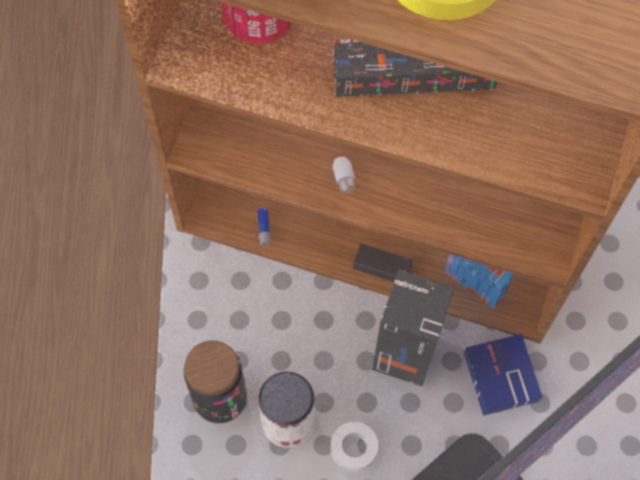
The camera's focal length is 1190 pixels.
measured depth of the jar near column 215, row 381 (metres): 1.38
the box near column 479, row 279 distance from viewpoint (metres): 1.51
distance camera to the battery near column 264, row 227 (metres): 1.58
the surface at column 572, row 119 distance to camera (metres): 1.22
